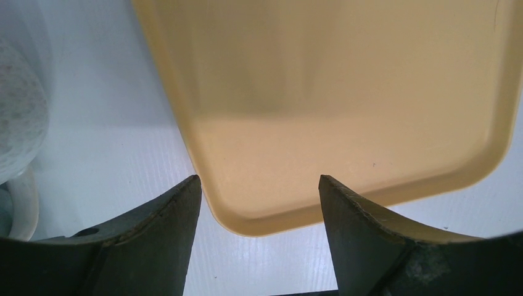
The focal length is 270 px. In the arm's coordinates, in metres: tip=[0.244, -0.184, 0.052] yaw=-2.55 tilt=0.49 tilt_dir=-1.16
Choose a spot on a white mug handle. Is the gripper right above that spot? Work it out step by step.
White mug handle: at (20, 184)
Going straight down, the gripper lands at: (254, 150)
Error right in the image ≈ -0.145 m
Error up in the image ≈ -0.008 m
Image right, in the arm's axes = (cos(yaw), sin(yaw)) = (cos(-2.55), sin(-2.55)) = (-0.830, -0.558)
Image up, in the arm's axes = (-sin(yaw), cos(yaw)) = (0.558, -0.830)
Move = error right * image right + error up * image up = -0.145 * (-0.830, -0.558) + (-0.008) * (0.558, -0.830) = (0.116, 0.088) m
Goal = tip + move = (0.244, -0.184) + (0.116, 0.088) = (0.360, -0.096) m
Length of the move = sqrt(0.116^2 + 0.088^2) = 0.146 m
Lined up (within 0.02 m)? 0.146 >= 0.02, so no
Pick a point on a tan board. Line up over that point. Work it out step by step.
Tan board: at (356, 90)
Going straight down, the gripper lands at: (254, 150)
Error right in the image ≈ 0.068 m
Error up in the image ≈ 0.041 m
Image right, in the arm's axes = (cos(yaw), sin(yaw)) = (cos(-2.55), sin(-2.55)) = (-0.830, -0.558)
Image up, in the arm's axes = (-sin(yaw), cos(yaw)) = (0.558, -0.830)
Move = error right * image right + error up * image up = 0.068 * (-0.830, -0.558) + 0.041 * (0.558, -0.830) = (-0.034, -0.072) m
Goal = tip + move = (0.244, -0.184) + (-0.034, -0.072) = (0.210, -0.256) m
Length of the move = sqrt((-0.034)^2 + (-0.072)^2) = 0.080 m
Lined up before moving (within 0.02 m)? 0.080 >= 0.02, so no
